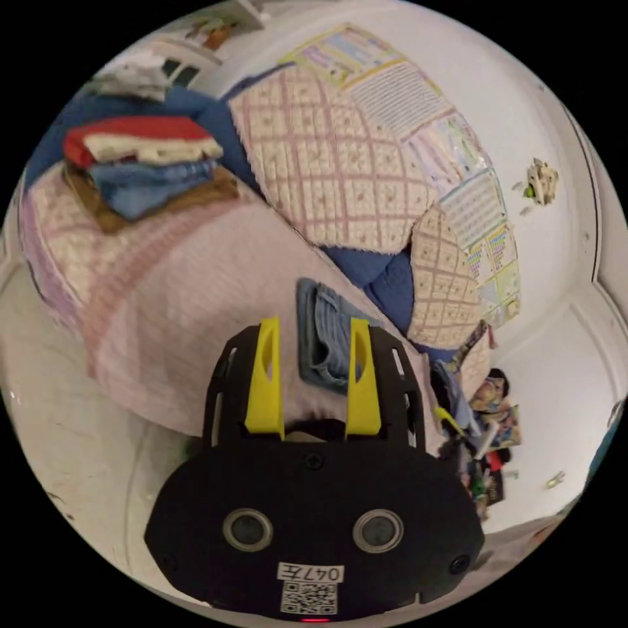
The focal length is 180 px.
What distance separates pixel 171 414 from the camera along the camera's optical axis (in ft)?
0.597

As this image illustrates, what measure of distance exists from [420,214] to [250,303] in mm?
944

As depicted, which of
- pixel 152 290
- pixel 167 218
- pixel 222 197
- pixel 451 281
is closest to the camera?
pixel 152 290

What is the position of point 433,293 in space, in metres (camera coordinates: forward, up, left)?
(0.967, 0.154, -0.704)

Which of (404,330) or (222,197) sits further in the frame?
(404,330)

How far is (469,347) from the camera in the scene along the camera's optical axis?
4.600ft

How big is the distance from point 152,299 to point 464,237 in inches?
73.39

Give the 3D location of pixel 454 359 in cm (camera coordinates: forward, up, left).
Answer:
(144.1, -38.2, -132.0)

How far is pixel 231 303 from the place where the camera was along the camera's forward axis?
325mm

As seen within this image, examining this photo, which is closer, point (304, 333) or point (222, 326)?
point (222, 326)

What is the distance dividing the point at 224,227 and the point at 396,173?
2.521 feet

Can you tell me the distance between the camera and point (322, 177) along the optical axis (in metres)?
0.592

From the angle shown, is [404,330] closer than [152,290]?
No

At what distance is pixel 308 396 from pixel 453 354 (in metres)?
1.520

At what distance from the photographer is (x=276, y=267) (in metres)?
0.478

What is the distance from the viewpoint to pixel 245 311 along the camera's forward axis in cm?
34.3

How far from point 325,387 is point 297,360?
97mm

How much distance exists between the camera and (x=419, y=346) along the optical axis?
1.142m

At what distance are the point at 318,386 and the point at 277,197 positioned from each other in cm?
67.8

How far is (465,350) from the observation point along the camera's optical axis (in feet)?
4.673

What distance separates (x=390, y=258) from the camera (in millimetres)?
890

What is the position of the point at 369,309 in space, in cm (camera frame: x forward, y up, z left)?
(87.7, 5.0, -26.2)

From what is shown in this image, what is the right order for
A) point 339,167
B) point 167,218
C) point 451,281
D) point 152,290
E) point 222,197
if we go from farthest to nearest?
1. point 451,281
2. point 339,167
3. point 222,197
4. point 167,218
5. point 152,290
